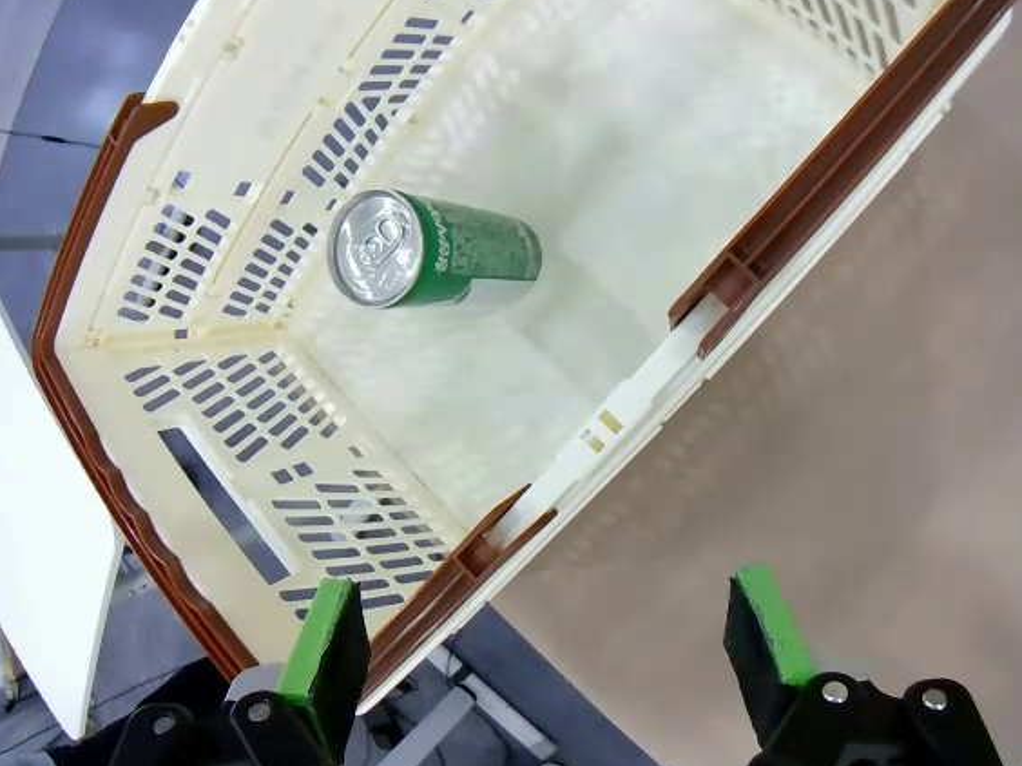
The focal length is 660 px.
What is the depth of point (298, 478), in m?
0.35
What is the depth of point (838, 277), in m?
0.32
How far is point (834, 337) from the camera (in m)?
0.33
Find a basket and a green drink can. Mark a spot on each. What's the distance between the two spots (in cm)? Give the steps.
Basket: at (278, 437), depth ≈ 36.8 cm
Green drink can: at (401, 250), depth ≈ 26.5 cm
Offset across the image ≈ 12.9 cm
Depth offset = 36.8 - 26.5 = 10.3 cm
Distance = √(offset across the image² + depth offset²) = √(12.9² + 10.3²) = 16.5 cm
